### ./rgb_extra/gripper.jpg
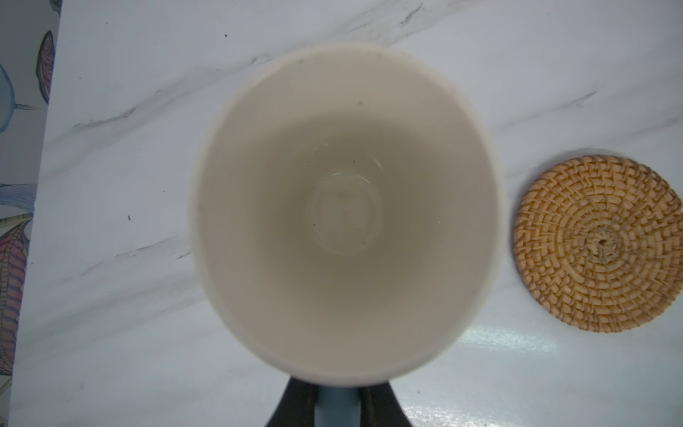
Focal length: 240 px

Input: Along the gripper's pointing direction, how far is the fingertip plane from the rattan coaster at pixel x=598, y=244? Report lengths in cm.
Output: About 6.6cm.
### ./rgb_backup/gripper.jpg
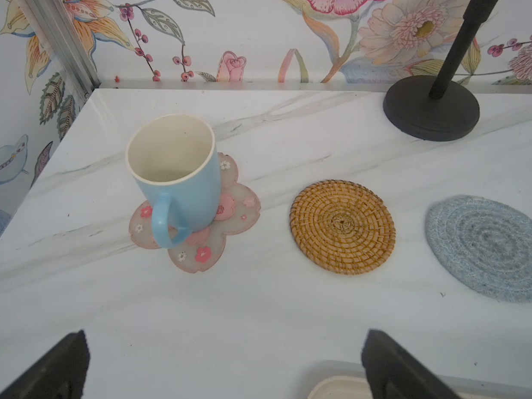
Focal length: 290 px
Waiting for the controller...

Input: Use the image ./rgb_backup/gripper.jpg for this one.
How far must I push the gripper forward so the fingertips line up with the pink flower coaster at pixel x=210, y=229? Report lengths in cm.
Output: About 21.3cm.
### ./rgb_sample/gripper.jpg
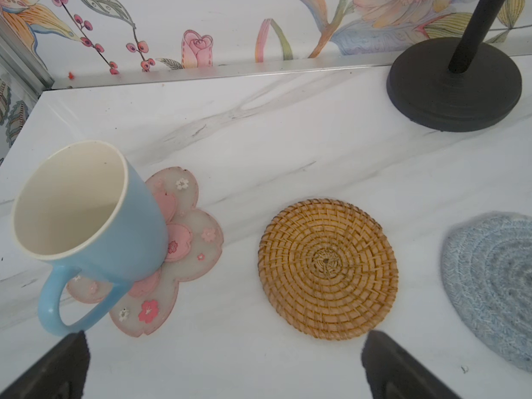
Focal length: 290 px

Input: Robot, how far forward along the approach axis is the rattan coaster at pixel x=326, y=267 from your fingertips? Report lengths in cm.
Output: About 11.9cm.
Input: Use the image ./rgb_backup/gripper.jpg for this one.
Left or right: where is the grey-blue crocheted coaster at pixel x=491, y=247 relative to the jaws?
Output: Right.
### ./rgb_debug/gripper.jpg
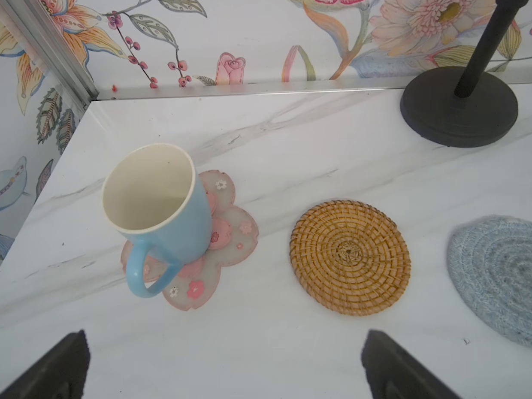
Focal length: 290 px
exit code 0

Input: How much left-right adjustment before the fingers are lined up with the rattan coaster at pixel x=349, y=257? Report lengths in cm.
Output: Right by 12.1cm.
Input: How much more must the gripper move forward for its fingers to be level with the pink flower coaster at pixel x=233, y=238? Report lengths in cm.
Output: About 19.5cm.
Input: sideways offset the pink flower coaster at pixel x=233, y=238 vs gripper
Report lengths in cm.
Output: Right by 1.1cm.
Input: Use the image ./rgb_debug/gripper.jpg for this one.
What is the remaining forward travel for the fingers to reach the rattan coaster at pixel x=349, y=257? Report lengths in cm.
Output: About 15.5cm.
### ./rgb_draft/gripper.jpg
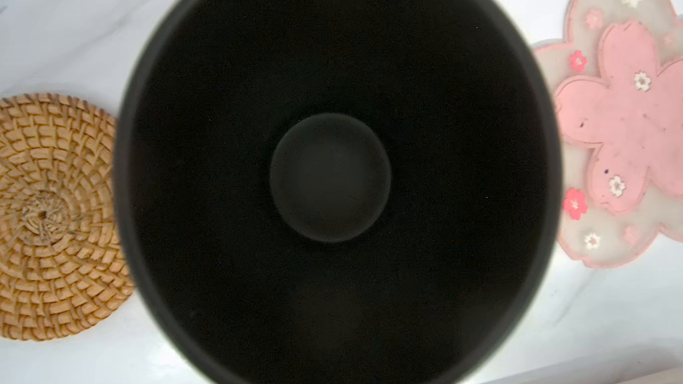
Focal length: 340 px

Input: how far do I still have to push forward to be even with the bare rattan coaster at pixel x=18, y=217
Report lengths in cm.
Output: About 7.2cm.
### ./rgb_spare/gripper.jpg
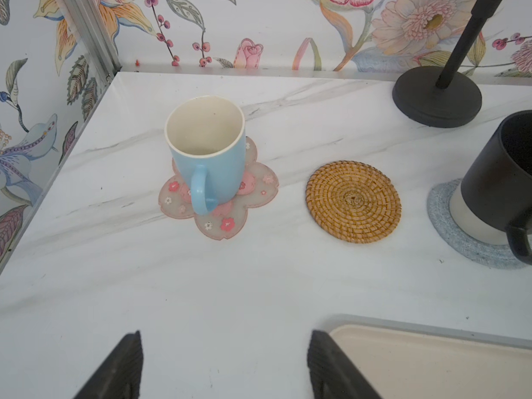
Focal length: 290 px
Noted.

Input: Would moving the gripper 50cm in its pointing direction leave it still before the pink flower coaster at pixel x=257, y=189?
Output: No.
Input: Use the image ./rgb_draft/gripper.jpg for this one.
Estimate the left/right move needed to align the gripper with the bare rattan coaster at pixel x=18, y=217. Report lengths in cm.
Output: Left by 15.1cm.
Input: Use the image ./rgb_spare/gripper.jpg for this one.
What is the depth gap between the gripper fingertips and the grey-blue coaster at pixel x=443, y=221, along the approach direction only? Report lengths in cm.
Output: About 20.6cm.
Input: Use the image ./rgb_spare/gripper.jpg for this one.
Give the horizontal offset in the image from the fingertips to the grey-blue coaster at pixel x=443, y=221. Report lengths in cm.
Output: Right by 24.5cm.
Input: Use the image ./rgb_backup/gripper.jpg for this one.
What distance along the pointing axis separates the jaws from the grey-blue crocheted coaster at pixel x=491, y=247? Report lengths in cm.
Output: About 16.1cm.
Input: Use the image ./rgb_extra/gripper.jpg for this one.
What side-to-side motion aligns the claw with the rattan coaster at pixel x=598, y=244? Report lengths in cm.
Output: Right by 17.2cm.
